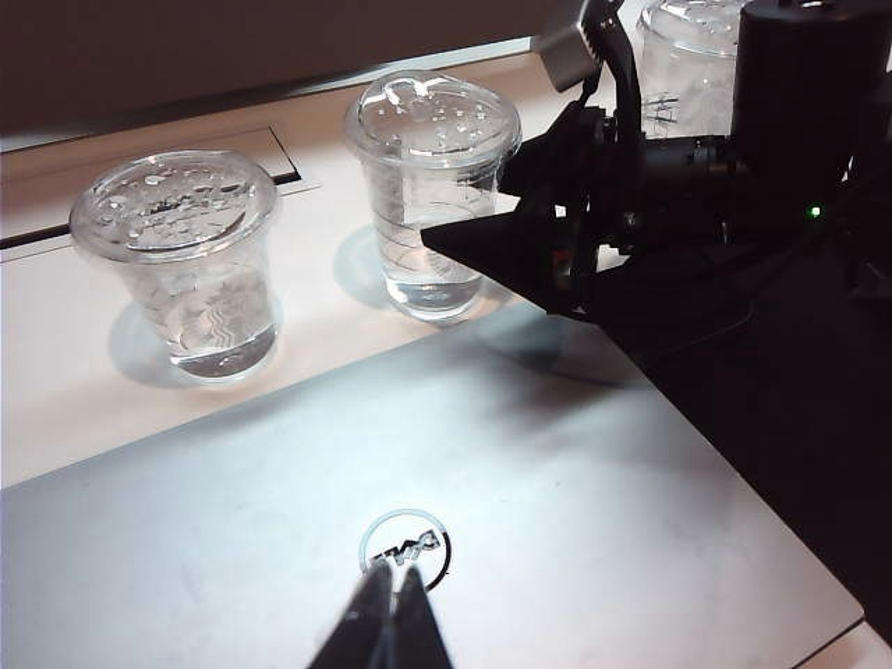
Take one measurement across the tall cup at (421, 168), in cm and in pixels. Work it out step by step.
Real span ≈ 13.2 cm
Edges: (388, 293), (447, 76)
Apparent span = √((447 - 388)² + (293 - 76)²) = 225 px
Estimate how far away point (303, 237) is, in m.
0.466
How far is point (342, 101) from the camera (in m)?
0.616
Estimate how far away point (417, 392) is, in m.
0.343
